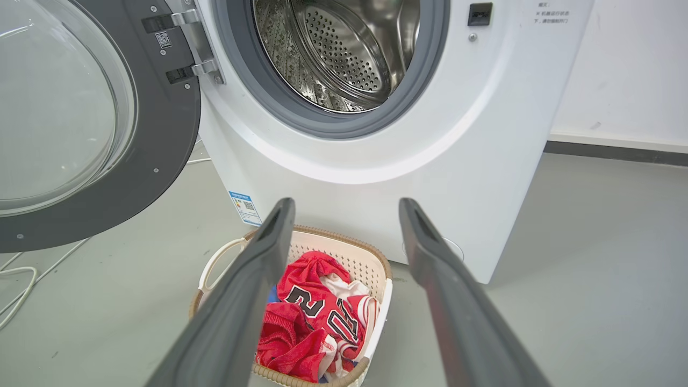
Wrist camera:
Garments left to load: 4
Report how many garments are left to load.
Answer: 4 garments
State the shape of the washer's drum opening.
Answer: The drum opening is round.
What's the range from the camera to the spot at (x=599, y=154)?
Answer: 31.8 in
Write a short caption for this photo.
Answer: Laundry basket by an open washer
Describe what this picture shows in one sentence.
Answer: A gripper points down toward a basket of red clothes on a grey floor, in front of a white front-loading washing machine with its door open.
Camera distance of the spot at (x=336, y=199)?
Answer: 20.5 in
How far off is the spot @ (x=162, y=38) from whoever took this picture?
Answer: 15.0 in
